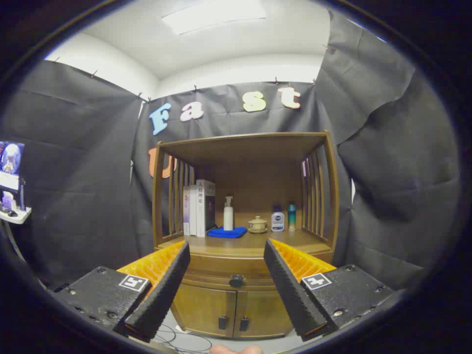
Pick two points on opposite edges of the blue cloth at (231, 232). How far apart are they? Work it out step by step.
Physical size ≈ 15.5 cm
Opposite edges: (208, 233), (246, 232)
Size in pixels = √((246 - 208)² + (233 - 232)²) = 38 px
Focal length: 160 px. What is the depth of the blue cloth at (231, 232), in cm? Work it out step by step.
Distance from the camera = focal length × physical size / size in pixels = 160 × 15.5 / 38 = 65.3 cm
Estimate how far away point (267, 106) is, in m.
1.224
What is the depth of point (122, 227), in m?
0.931
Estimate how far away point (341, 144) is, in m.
0.927
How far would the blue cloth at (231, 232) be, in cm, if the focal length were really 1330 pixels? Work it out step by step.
Distance from the camera = focal length × physical size / size in pixels = 1330 × 15.5 / 38 = 542.5 cm
